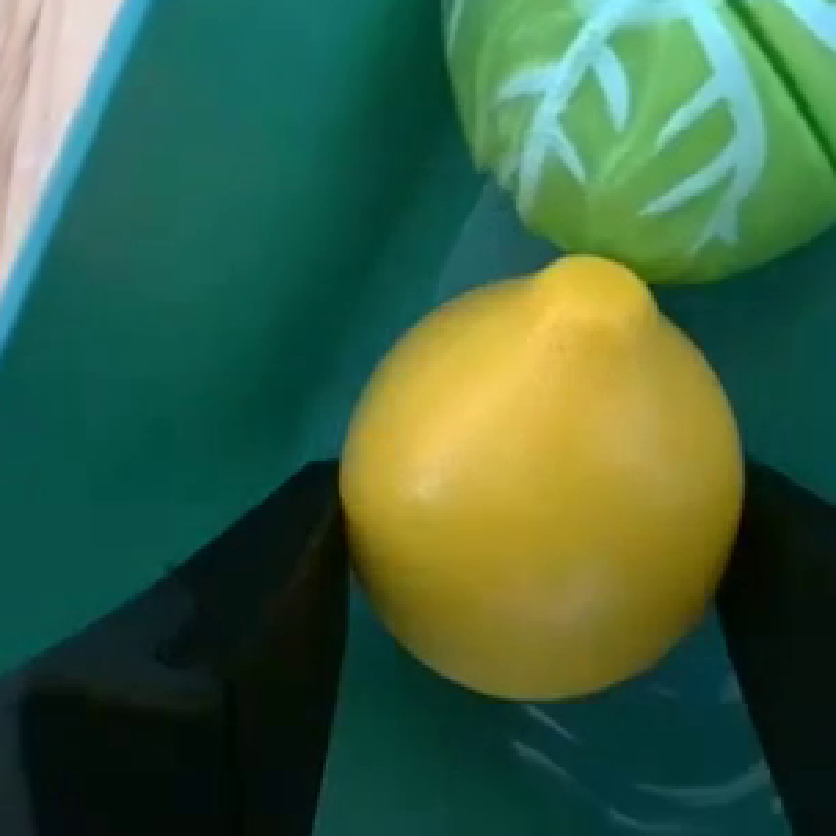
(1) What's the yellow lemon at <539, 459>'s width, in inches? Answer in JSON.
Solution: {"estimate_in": 1.6}
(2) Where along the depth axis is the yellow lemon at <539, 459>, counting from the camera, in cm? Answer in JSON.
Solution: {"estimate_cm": 8.3}
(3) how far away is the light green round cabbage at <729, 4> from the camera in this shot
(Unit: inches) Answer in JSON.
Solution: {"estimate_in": 3.2}
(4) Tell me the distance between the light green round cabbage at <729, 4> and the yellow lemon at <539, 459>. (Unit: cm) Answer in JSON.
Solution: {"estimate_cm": 4.5}
